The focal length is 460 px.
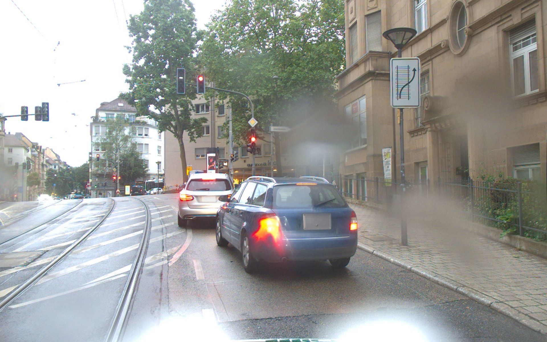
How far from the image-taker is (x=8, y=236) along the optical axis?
12005mm

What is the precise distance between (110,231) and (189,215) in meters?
2.08

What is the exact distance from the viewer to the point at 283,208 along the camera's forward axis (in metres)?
6.67

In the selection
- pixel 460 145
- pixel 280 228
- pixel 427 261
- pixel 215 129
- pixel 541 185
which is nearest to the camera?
pixel 280 228

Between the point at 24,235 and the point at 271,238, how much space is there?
854cm

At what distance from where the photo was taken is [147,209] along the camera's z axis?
18.6 meters

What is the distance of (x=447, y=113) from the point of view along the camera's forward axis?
50.6 feet

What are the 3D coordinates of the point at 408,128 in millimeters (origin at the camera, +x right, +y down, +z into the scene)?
(5240, -1538, 18516)

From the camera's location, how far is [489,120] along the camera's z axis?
13513 mm

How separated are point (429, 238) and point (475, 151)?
4.51m

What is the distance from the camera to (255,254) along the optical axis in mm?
6958

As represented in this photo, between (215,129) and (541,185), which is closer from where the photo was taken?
(541,185)

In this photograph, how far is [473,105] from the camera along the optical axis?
13.3 meters

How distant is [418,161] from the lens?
701 inches

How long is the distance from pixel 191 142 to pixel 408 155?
166ft

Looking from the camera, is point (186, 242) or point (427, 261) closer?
point (427, 261)

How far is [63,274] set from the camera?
708cm

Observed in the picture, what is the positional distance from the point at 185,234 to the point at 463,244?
21.0ft

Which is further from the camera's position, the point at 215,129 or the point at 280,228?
the point at 215,129

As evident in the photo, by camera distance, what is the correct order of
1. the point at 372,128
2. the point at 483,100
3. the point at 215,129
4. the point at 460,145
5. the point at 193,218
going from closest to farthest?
the point at 193,218 → the point at 483,100 → the point at 460,145 → the point at 372,128 → the point at 215,129

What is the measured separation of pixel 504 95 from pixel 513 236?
5356 mm

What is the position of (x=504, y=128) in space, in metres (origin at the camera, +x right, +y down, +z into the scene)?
(6.43, -1.08, 13.03)

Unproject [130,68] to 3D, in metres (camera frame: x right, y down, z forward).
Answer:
(-17.93, -11.49, 55.81)
